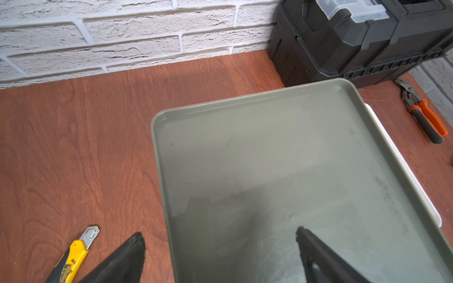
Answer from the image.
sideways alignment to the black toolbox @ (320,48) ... 19 centimeters right
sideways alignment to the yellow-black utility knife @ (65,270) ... 24 centimeters left
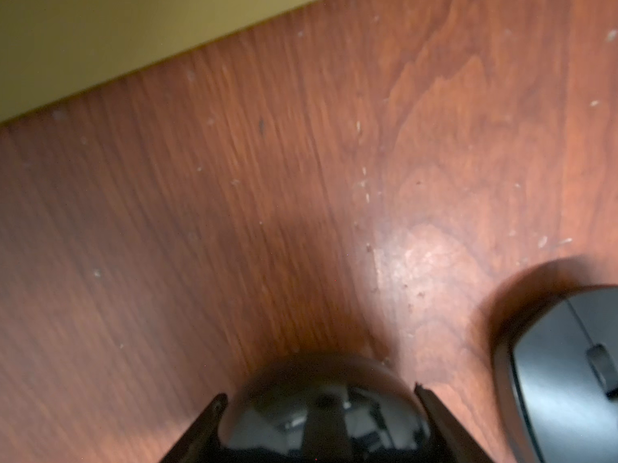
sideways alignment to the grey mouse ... 9 centimeters right
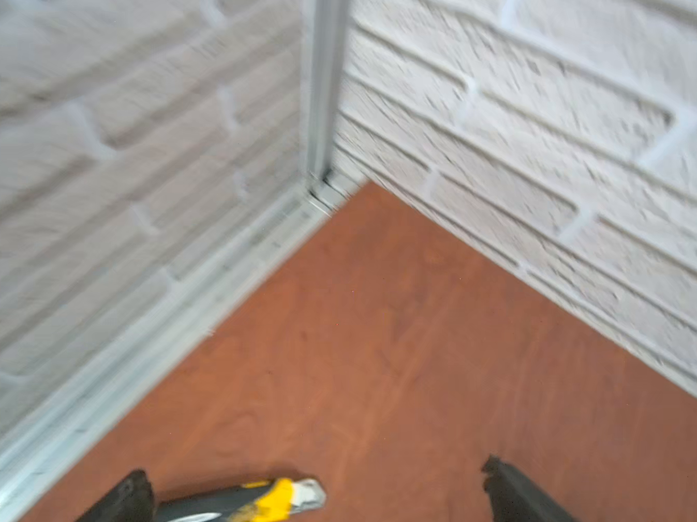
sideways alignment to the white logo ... 10 centimeters left
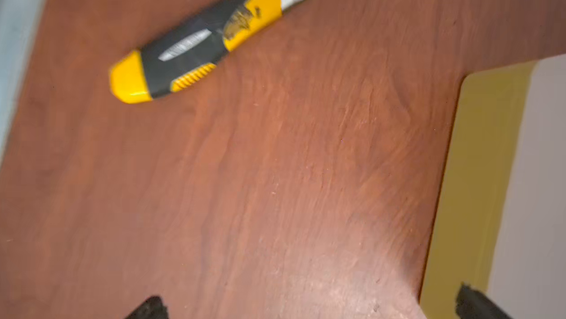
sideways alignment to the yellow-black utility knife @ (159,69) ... 11 centimeters left
